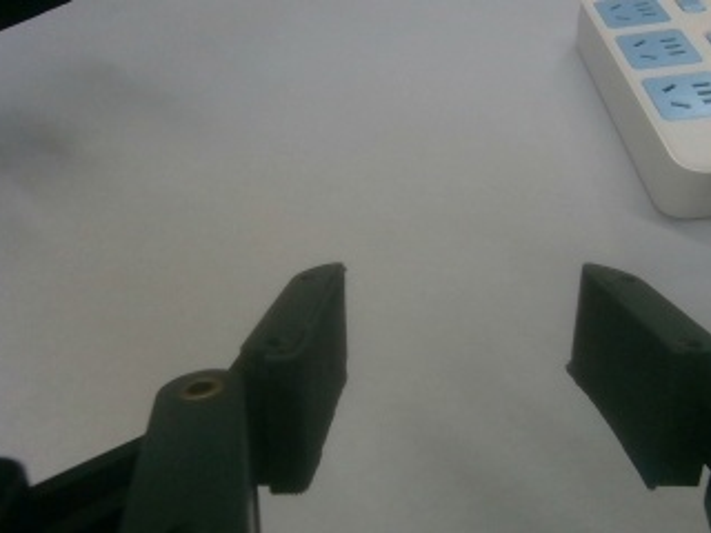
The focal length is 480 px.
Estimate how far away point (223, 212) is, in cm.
24.7
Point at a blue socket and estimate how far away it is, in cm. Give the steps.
Pixel: (669, 49)
Opposite edges: (622, 52), (692, 45)
Size in the image = sqrt((692 - 622)^2 + (52 - 45)^2) = 70 px
Actual size ≈ 3.5 cm
Depth = focal length * actual size / size in the image = 480 * 3.5 / 70 = 24.0 cm
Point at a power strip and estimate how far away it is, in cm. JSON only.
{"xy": [707, 101], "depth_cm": 21.3}
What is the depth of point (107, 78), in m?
0.34
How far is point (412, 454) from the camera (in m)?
0.16
